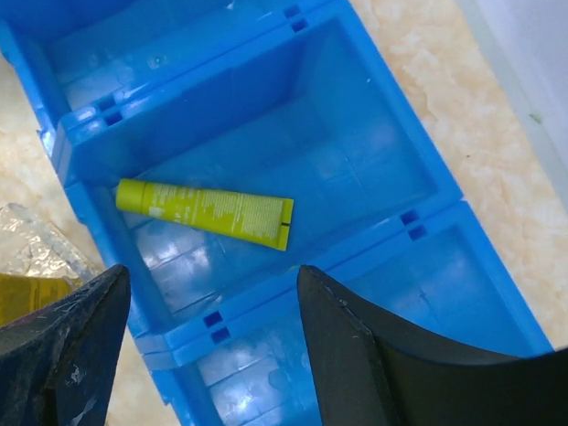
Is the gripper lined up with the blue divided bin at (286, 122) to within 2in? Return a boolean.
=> false
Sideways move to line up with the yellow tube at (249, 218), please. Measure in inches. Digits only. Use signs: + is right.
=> 0.9
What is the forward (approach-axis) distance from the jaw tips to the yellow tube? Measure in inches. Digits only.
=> 5.3
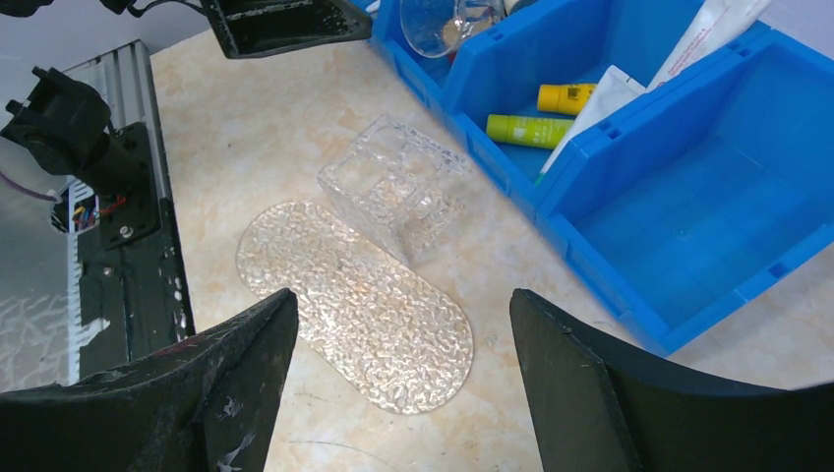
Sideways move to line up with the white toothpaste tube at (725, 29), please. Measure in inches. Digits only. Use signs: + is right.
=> 10.5
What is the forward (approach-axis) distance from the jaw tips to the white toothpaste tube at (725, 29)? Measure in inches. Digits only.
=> 11.3
